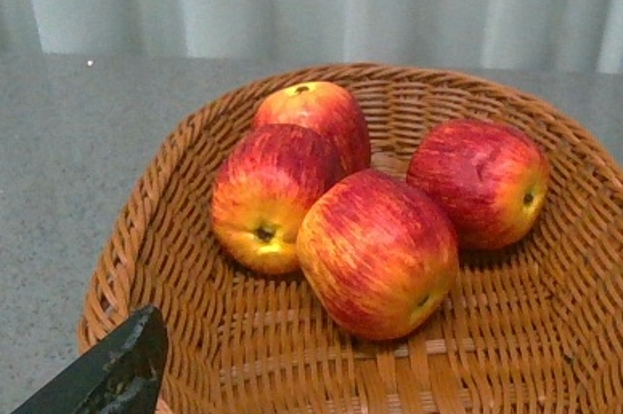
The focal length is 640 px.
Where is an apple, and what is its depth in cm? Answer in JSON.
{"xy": [376, 244], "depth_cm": 25.9}
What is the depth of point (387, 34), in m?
0.65
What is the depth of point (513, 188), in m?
0.31
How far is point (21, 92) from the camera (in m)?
0.57
